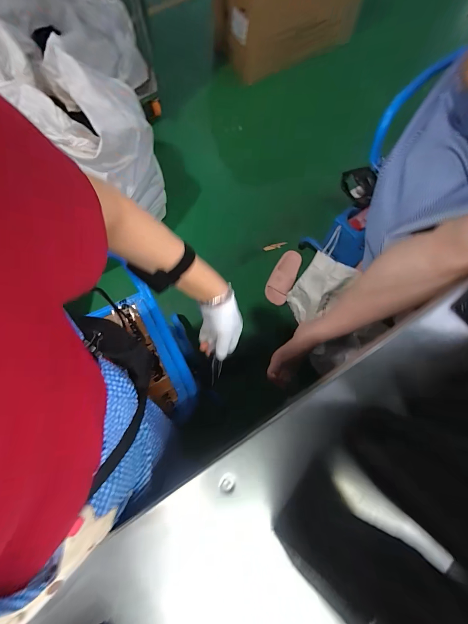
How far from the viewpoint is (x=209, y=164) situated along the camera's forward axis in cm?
142.0

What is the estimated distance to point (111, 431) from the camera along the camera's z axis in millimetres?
310

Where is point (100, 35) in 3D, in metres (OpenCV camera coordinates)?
(-0.495, -1.027, 1.038)

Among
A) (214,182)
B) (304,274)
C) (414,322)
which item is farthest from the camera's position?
(214,182)

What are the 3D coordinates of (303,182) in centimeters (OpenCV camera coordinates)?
(33.1, -61.4, 132.6)

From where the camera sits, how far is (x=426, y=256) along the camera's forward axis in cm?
46.9

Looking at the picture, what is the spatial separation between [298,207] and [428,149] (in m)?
0.843

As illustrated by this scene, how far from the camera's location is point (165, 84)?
1.416 m

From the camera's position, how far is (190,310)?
1078 millimetres

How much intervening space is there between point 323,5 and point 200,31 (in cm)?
57.7

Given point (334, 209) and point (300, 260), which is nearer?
point (300, 260)

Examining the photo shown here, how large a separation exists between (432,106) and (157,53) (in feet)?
4.788

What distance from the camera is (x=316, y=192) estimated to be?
132.1cm

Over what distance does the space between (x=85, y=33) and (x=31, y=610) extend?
1559 mm

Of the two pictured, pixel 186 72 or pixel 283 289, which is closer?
pixel 283 289

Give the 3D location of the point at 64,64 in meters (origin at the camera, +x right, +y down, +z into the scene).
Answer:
(-0.431, -0.629, 0.708)

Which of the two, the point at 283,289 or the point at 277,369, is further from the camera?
the point at 283,289

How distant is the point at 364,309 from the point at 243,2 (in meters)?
1.428

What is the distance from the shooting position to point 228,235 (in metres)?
1.514

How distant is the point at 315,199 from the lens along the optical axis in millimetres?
1330

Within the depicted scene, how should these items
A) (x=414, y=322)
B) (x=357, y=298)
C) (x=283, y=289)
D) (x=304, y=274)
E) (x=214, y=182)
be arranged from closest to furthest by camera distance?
(x=414, y=322), (x=357, y=298), (x=304, y=274), (x=283, y=289), (x=214, y=182)

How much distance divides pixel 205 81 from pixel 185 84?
0.106 metres

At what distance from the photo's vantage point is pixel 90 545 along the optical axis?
0.286 m
